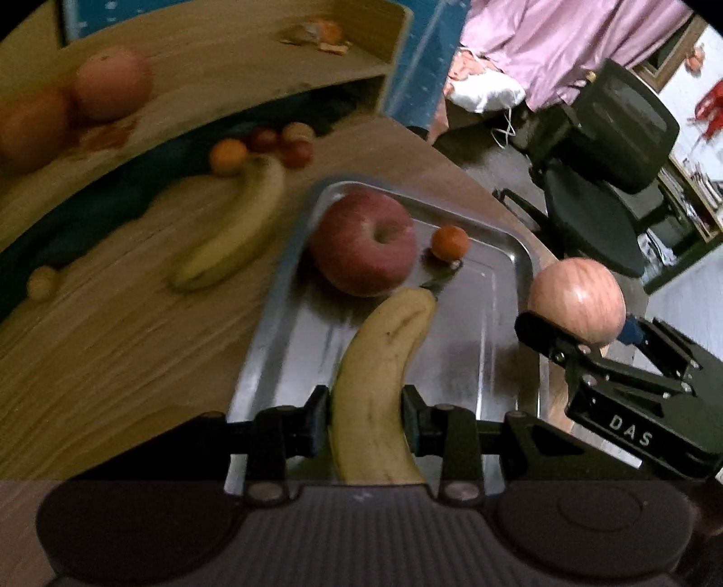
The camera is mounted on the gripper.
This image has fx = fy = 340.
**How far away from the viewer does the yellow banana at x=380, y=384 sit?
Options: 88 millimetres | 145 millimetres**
145 millimetres

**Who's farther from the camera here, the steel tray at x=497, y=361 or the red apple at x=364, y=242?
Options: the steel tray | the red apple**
the steel tray

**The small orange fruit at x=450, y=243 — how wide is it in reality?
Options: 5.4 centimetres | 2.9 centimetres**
2.9 centimetres

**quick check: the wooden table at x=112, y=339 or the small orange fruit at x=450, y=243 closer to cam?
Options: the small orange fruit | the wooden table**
the wooden table

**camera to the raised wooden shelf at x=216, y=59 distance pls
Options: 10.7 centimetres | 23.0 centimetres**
23.0 centimetres

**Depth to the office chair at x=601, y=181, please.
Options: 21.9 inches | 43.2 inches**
43.2 inches

